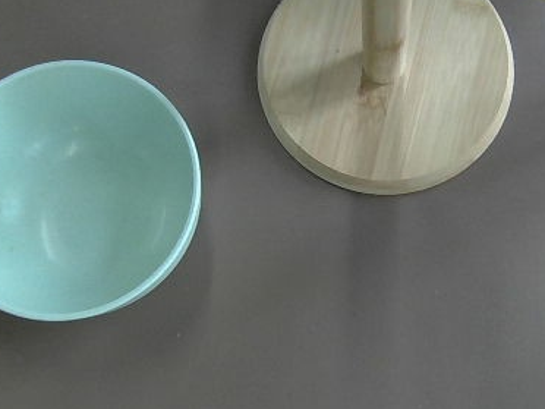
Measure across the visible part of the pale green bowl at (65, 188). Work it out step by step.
Actual size ≈ 13.3 cm
Edge pixels: (65, 62), (65, 318)
Apparent size = 318 - 62 = 256 px
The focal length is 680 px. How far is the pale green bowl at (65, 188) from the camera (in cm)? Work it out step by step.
Distance from the camera = focal length · actual size / apparent size = 680 · 13.3 / 256 = 35.3 cm
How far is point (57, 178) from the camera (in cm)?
38.3
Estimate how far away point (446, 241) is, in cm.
38.9
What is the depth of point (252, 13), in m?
0.41
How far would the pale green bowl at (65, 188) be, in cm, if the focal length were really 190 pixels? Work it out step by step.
Distance from the camera = focal length · actual size / apparent size = 190 · 13.3 / 256 = 9.9 cm
